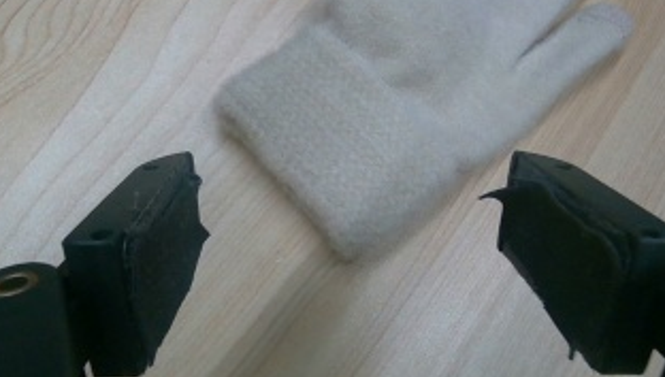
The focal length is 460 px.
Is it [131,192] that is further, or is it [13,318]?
[131,192]

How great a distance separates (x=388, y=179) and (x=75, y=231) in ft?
0.355

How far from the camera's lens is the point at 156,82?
16.9cm

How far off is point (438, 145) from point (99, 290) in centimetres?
13.1

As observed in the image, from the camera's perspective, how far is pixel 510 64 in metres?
0.195

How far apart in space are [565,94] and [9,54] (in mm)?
217

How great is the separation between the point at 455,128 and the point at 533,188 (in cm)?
9.2

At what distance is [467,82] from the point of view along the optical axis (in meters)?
0.189

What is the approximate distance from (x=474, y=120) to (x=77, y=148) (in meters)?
0.147

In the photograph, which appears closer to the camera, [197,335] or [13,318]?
[13,318]

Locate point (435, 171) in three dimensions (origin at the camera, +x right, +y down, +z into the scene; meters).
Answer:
(0.037, -0.006, 0.168)

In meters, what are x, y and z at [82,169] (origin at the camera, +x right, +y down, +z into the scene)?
(-0.085, -0.006, 0.154)

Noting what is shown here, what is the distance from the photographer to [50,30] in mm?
169

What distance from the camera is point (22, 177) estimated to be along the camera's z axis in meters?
0.150

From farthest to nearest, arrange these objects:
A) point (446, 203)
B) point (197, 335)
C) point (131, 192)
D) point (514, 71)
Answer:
point (514, 71) → point (446, 203) → point (197, 335) → point (131, 192)

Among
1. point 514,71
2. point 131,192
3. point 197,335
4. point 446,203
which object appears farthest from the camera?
point 514,71

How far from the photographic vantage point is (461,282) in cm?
16.2

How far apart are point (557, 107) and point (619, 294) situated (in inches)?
5.51

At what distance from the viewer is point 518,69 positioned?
19.5 centimetres

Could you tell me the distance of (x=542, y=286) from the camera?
9.2cm

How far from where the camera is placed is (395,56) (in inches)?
6.83

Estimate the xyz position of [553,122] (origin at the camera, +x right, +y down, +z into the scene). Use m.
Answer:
(0.090, -0.027, 0.191)
